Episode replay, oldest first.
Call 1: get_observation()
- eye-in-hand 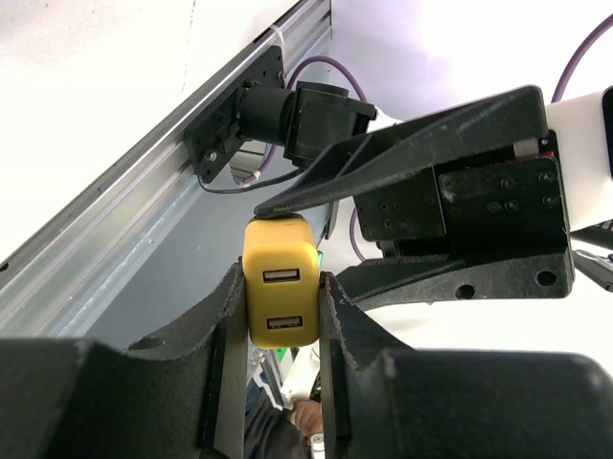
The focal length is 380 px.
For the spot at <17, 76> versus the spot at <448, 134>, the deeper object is the spot at <17, 76>.
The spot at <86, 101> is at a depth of 0.26 m.
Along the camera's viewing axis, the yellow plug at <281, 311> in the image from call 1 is 0.10 m out.
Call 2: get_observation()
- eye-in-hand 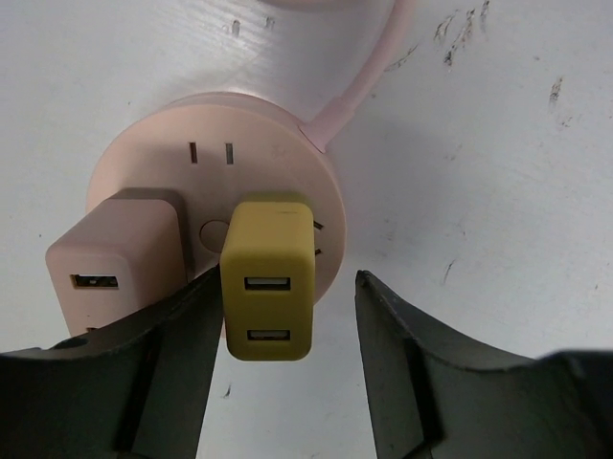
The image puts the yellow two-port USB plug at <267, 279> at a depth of 0.11 m.
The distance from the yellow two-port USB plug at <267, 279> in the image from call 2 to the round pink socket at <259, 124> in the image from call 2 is 0.05 m.
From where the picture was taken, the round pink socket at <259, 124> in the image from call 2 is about 0.13 m away.
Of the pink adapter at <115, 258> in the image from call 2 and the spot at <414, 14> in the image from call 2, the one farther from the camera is the spot at <414, 14> in the image from call 2.
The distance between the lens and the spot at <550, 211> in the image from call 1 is 0.16 m.
